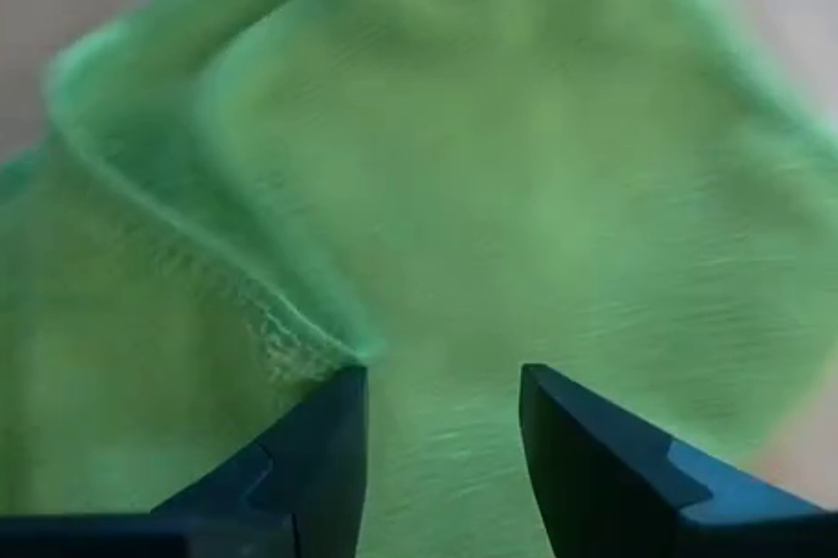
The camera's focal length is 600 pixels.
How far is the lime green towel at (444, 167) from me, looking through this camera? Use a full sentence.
The distance from the camera to the lime green towel comes out to 14.2 cm.
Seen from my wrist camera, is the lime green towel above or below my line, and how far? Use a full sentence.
The up/down offset of the lime green towel from the tool axis, in the gripper's frame, is 3.3 cm up.
